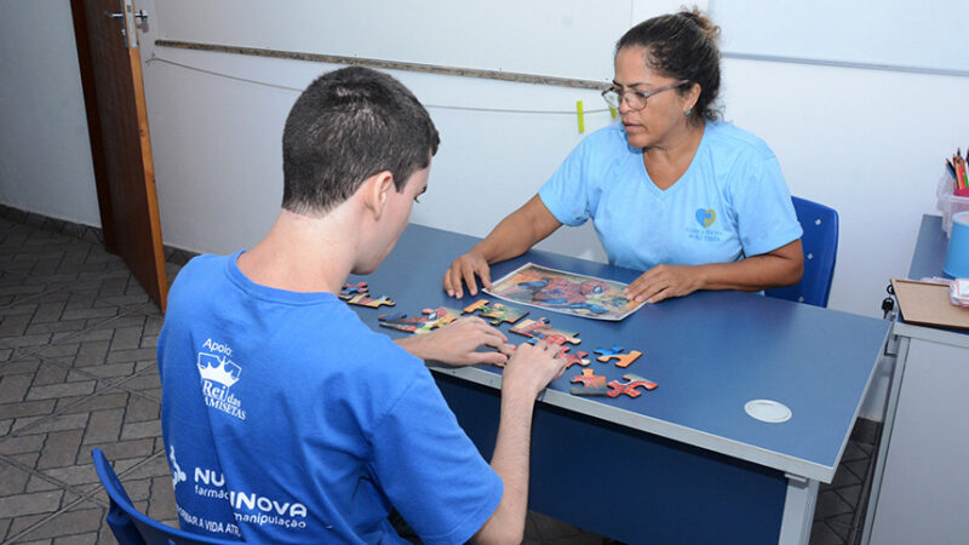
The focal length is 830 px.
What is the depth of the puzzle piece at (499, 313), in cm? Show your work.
Edge pixels: (462, 314), (528, 312)
Real size ≈ 15.6 cm
Size in pixels = √((528 - 462)² + (314 - 312)²) = 66 px
Depth = focal length × real size / size in pixels = 830 × 15.6 / 66 = 196.2 cm
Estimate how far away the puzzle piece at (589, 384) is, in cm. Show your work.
Edge pixels: (570, 388), (608, 388)
Real size ≈ 7.7 cm
Size in pixels = 608 - 570 = 38 px
Depth = focal length × real size / size in pixels = 830 × 7.7 / 38 = 168.2 cm
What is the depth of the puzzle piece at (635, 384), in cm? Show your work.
Edge pixels: (607, 385), (657, 386)
Real size ≈ 10.1 cm
Size in pixels = √((657 - 607)² + (386 - 385)²) = 50 px
Depth = focal length × real size / size in pixels = 830 × 10.1 / 50 = 167.7 cm
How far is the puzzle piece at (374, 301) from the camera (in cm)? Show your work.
Edge pixels: (348, 299), (395, 305)
Real size ≈ 11.9 cm
Size in pixels = √((395 - 348)² + (305 - 299)²) = 47 px
Depth = focal length × real size / size in pixels = 830 × 11.9 / 47 = 210.1 cm
